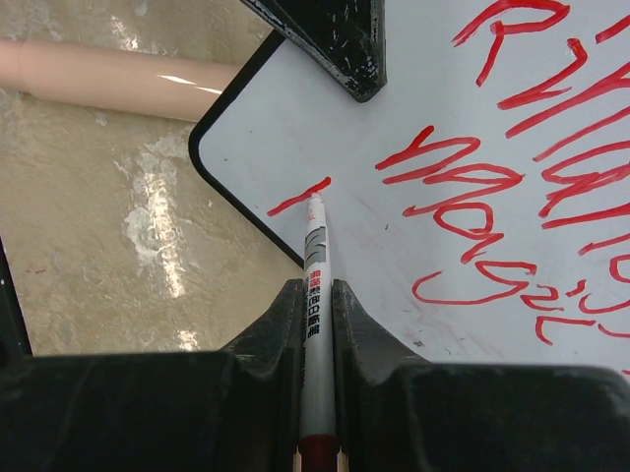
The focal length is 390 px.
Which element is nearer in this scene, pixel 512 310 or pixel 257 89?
pixel 257 89

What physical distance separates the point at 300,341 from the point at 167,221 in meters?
0.17

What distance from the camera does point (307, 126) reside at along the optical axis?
0.17 meters

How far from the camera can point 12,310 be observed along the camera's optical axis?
0.23 m

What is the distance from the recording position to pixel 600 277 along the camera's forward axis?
186 mm

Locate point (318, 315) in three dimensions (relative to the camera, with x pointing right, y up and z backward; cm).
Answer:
(-0.1, -2.3, -12.1)

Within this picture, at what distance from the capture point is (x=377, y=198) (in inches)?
7.45

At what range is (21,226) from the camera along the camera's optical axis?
229mm

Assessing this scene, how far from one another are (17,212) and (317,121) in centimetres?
19.3

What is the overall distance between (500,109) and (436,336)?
0.470ft

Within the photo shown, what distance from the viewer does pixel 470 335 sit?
23.3 cm

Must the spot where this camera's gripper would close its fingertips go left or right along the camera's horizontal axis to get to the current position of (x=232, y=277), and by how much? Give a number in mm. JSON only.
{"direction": "left", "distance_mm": 57}

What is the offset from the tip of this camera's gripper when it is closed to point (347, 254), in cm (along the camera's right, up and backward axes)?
(1.5, 1.1, -6.6)

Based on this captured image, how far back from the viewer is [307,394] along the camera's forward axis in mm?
98

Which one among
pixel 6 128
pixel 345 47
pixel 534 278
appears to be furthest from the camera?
pixel 6 128

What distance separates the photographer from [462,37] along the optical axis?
0.14 meters

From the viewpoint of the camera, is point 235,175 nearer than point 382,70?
No

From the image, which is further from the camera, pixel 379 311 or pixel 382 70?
pixel 379 311

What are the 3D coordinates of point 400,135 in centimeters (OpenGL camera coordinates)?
(3.3, 4.6, -16.7)

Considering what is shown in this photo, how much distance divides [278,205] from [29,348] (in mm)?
182

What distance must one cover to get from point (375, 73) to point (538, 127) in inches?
2.69

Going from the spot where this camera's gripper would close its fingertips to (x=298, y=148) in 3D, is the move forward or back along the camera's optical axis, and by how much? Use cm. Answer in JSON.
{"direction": "forward", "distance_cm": 3.1}

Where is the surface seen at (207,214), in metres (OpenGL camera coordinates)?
(-0.073, 0.017, -0.246)

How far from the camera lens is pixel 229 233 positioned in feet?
0.82

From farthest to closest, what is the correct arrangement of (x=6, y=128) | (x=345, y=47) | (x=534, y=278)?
(x=6, y=128), (x=534, y=278), (x=345, y=47)

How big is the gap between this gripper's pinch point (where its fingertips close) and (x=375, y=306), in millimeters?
95

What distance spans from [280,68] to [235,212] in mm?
111
